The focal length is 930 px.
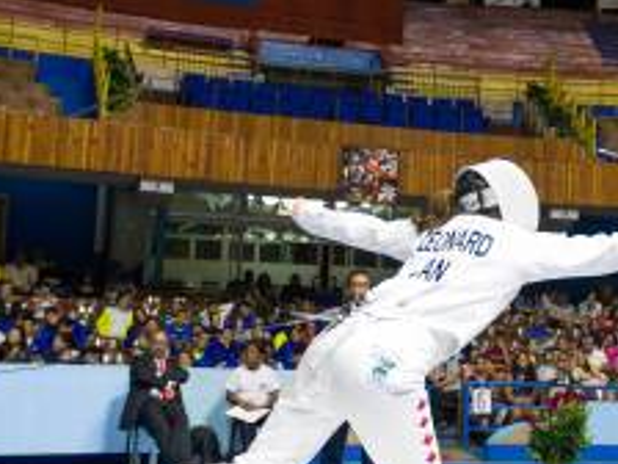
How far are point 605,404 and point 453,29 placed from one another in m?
15.2

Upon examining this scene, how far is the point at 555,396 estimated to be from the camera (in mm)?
10580

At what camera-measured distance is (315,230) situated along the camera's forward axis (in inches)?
152

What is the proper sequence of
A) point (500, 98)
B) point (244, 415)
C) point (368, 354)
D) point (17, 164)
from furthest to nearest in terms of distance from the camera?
point (500, 98), point (17, 164), point (244, 415), point (368, 354)

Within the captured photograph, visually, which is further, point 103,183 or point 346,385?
point 103,183

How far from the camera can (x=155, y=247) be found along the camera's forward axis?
65.3 feet

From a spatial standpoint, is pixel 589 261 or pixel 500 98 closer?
pixel 589 261

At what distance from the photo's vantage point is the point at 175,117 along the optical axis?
58.7ft

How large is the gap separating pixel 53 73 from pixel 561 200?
10260mm

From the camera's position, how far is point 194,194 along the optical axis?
19.5m

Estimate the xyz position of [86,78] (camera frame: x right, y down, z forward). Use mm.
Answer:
(-4222, -3021, 19995)

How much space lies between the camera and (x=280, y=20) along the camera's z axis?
23.2 metres

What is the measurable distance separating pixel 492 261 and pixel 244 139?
14197mm

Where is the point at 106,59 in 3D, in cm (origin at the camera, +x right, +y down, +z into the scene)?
(-368, -325, 1904)

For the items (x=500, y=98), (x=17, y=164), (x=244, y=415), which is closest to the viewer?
(x=244, y=415)

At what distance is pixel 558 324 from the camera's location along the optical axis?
15.0m

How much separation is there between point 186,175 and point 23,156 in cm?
249

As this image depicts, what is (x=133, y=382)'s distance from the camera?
30.9 feet

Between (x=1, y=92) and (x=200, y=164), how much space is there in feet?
11.9

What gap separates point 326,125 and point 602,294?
20.3 ft

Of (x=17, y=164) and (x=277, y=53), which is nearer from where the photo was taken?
(x=17, y=164)

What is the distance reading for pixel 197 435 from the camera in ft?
31.2

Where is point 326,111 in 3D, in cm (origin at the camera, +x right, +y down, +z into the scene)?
(41, -237, 1886)
